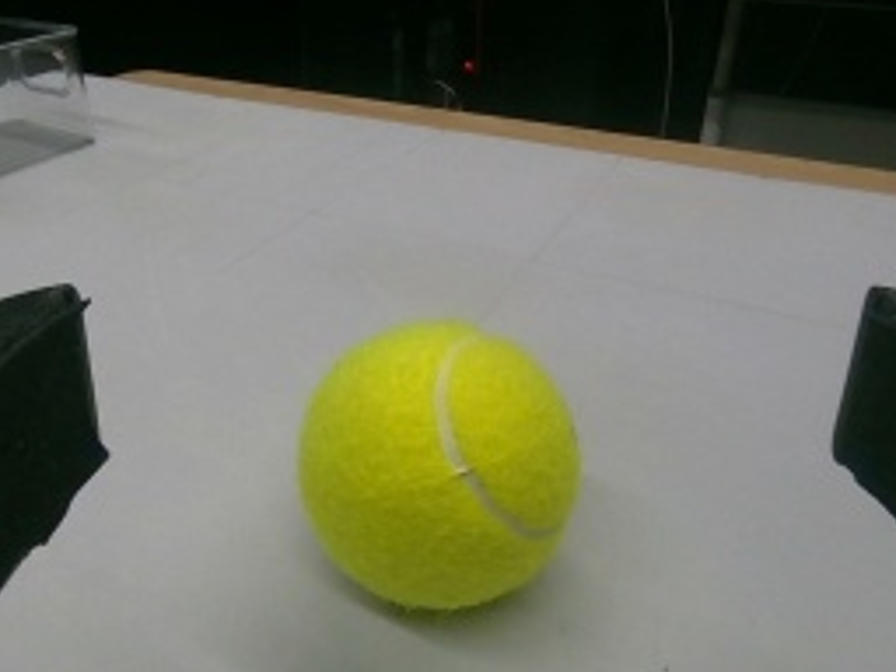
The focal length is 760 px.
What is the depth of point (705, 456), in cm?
23.1
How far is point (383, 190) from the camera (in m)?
0.42
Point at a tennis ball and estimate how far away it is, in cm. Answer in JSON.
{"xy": [435, 439], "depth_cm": 15.3}
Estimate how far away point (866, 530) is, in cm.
20.3
